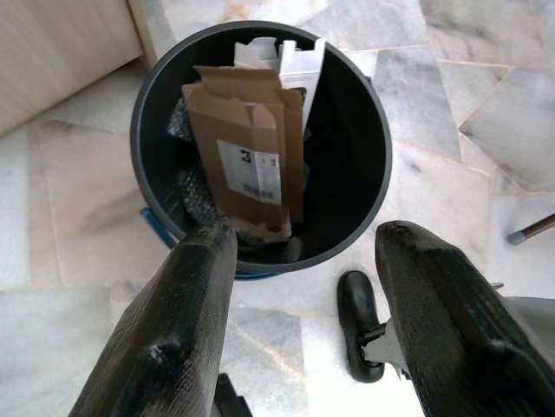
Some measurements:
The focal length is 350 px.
**Question:** I want to know how far the bin @ column 374, row 165 is from the cardboard @ column 247, row 156. In centimetres, please. No need to be exact. Just the number.
**Answer:** 16

**Question:** Need depth of the surface at column 324, row 367 from the camera. In centimetres, please. No need to be exact. Just the number.
**Answer:** 61

**Question:** What depth does the camera see the cardboard @ column 247, row 156 at, in centimetres? No need to be exact. Just the number.
**Answer:** 46

